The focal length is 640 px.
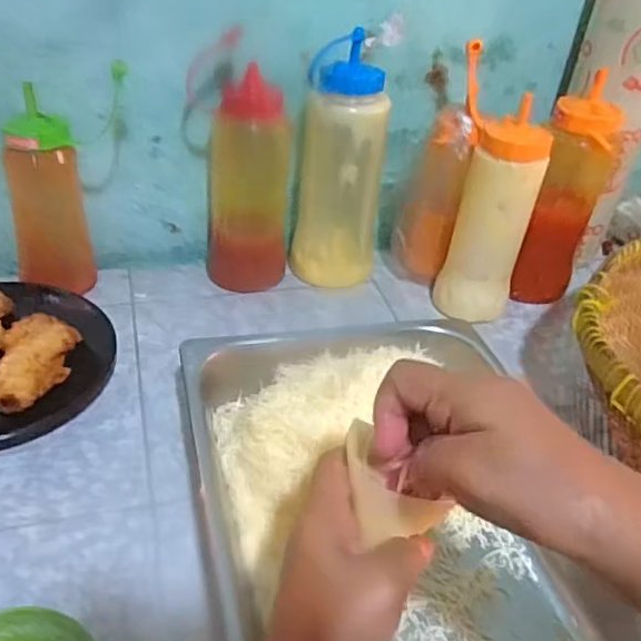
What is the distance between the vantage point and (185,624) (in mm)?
397

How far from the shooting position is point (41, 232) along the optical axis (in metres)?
0.62

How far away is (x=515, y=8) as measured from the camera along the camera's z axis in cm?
69.0

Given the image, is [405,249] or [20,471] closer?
[20,471]

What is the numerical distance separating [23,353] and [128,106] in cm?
26.6

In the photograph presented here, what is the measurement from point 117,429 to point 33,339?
0.364 feet

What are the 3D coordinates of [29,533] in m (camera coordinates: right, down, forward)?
(-0.206, 0.151, 0.433)

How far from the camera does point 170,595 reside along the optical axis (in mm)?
412

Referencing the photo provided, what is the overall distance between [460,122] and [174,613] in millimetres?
512

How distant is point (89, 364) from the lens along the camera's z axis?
57.0 centimetres

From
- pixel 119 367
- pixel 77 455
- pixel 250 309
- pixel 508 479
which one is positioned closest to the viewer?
pixel 508 479

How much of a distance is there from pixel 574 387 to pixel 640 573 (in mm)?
402

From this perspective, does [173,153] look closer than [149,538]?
No

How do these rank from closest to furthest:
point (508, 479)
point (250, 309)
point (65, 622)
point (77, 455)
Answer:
1. point (508, 479)
2. point (65, 622)
3. point (77, 455)
4. point (250, 309)

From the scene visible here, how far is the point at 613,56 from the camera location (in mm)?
665

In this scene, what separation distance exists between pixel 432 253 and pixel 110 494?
0.42 metres

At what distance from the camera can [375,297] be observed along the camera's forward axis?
71.1 centimetres

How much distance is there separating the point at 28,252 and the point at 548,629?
0.56 metres

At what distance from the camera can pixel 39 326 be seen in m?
0.56

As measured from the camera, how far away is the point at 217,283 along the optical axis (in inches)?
27.47

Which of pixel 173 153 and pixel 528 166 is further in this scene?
pixel 173 153

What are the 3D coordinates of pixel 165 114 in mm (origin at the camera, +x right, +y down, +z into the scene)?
(-155, -205, 640)

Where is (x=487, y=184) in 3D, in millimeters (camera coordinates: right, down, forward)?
(153, -125, 616)
